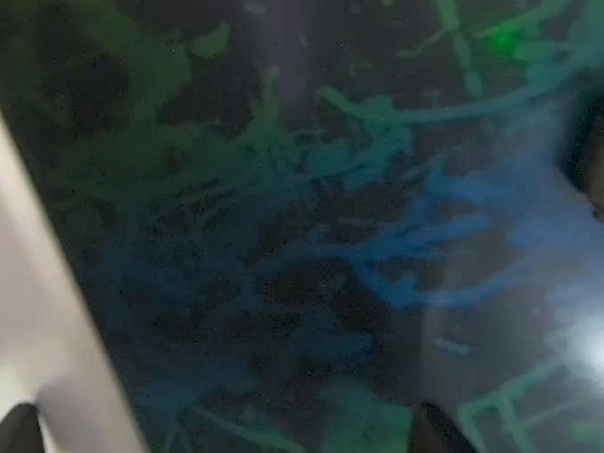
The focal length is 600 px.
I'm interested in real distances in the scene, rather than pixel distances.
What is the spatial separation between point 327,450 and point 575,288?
5.1 centimetres

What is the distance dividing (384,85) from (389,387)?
52 mm

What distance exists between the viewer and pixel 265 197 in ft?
0.323

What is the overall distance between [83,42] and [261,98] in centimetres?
2.9

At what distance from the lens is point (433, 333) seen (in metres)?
0.115

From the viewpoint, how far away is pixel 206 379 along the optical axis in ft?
0.377

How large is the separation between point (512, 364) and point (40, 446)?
3.16 inches

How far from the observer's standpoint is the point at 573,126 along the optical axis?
98mm

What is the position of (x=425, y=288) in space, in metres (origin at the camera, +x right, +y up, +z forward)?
(0.021, -0.009, 0.112)

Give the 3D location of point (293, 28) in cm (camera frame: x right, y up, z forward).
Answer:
(-0.1, 2.7, 8.5)

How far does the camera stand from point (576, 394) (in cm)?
11.8

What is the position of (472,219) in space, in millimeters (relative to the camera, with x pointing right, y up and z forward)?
(28, 2, 106)

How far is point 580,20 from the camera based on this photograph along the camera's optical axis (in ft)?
0.293

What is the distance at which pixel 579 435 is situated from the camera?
0.122 meters

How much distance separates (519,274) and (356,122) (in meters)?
0.038

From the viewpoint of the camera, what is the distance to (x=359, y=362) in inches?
4.49

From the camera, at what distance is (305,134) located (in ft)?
0.306
